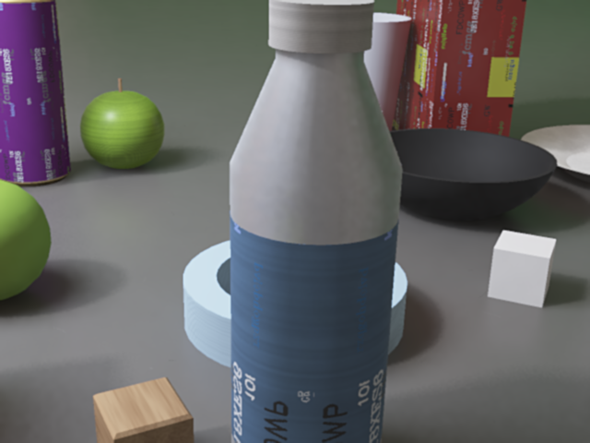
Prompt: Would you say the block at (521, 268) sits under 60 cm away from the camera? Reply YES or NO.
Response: YES

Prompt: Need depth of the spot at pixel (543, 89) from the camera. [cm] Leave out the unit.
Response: 94.5

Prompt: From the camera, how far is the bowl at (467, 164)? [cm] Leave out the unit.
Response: 57.2

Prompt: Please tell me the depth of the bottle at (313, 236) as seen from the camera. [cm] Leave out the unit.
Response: 21.5

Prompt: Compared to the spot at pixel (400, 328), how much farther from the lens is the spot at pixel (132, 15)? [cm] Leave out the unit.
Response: 124.1

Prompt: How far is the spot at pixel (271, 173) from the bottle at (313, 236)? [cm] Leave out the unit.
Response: 2.2

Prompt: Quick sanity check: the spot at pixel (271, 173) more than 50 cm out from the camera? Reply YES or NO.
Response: NO

